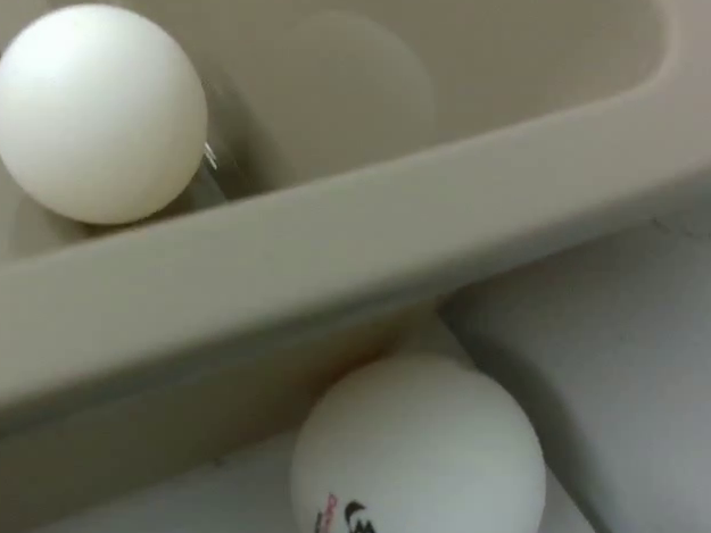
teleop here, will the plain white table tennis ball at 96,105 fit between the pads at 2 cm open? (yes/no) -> no
